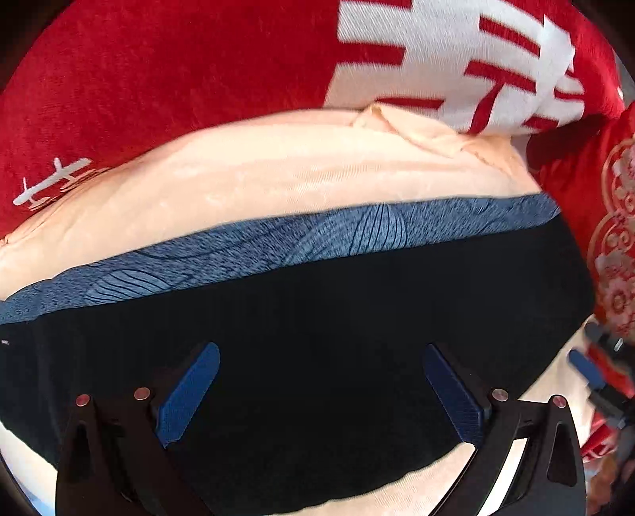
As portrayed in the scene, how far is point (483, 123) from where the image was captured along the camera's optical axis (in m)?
0.225

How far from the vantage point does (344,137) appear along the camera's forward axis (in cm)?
21.5

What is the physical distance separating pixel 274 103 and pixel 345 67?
0.256 feet

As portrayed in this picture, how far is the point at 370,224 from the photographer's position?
19.0 cm

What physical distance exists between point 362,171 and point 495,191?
0.168 m

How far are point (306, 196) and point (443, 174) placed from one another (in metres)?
0.146

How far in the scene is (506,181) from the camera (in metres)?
0.230

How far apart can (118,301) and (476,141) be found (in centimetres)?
43.4

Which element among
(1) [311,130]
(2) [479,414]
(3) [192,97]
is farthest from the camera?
(1) [311,130]

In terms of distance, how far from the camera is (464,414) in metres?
0.066

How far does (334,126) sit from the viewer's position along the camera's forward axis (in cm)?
21.5

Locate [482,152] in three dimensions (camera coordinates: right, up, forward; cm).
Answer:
(21.6, 15.5, 24.1)

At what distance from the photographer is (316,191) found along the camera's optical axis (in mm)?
199

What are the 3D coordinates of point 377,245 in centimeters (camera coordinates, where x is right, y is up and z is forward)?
(4.5, 1.9, 18.7)

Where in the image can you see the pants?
(318, 357)

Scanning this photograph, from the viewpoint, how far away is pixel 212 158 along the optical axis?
0.200 m

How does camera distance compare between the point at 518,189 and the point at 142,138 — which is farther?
the point at 518,189
